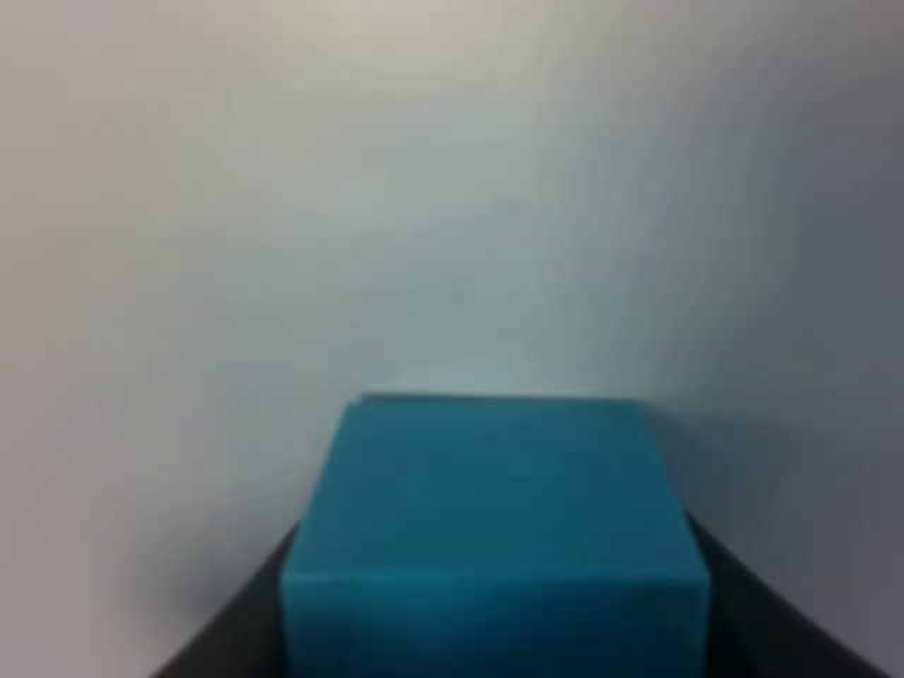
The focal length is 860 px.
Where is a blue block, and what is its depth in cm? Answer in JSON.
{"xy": [495, 538], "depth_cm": 10.3}
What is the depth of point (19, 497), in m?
0.142
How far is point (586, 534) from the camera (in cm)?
10.4
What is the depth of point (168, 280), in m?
0.128
